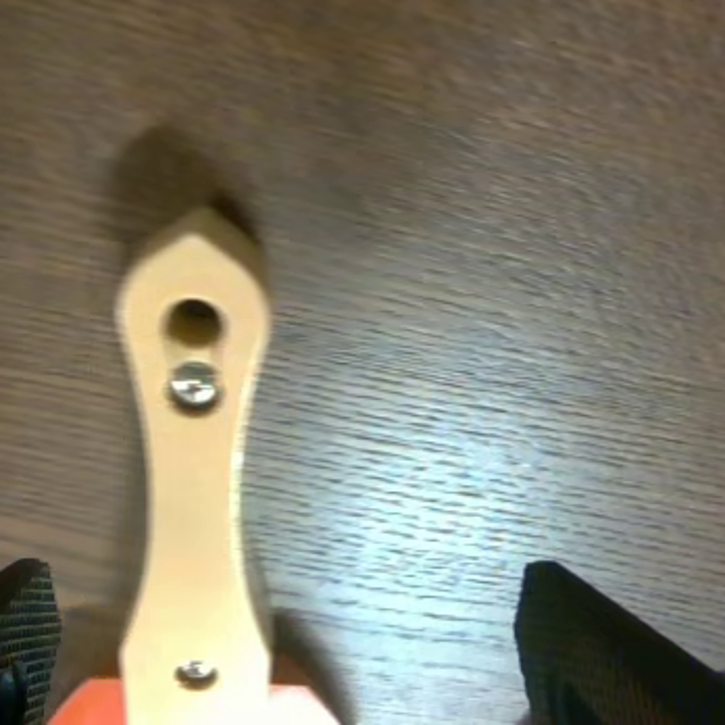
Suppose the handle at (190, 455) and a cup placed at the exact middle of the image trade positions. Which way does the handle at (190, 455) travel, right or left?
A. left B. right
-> B. right
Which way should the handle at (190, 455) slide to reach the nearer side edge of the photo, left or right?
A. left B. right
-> A. left
